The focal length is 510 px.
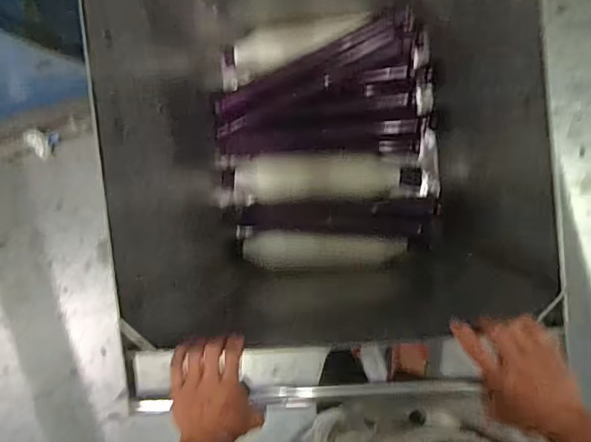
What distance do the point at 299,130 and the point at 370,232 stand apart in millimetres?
283

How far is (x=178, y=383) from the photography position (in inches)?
21.62

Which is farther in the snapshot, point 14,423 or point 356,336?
point 14,423

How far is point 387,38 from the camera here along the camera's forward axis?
1.03 meters

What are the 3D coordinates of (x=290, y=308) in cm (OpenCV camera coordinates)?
(-1.2, 20.2, 116.6)

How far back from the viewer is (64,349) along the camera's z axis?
1443 mm

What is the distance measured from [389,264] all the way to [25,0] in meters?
0.91

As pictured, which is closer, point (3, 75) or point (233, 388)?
point (233, 388)

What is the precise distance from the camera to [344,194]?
3.758 ft

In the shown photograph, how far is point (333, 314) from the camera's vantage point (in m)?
1.18

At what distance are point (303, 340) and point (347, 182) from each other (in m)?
0.38

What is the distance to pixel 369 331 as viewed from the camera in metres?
1.18

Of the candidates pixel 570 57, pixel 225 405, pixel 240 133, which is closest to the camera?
pixel 225 405

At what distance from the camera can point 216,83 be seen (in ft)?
3.99

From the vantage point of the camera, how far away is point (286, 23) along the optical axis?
111.1 cm

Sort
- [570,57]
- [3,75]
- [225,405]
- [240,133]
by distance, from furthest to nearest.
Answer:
[3,75], [570,57], [240,133], [225,405]

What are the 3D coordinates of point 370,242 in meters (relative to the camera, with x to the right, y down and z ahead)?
(0.172, 0.050, 1.164)

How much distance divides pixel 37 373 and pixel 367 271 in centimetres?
101.7

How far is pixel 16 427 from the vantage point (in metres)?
1.48

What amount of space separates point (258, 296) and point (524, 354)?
710 mm

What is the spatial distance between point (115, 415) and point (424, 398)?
1.15m

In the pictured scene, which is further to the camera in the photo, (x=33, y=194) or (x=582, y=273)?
(x=33, y=194)

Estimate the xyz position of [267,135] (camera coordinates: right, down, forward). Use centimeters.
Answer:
(-6.1, -18.6, 109.9)
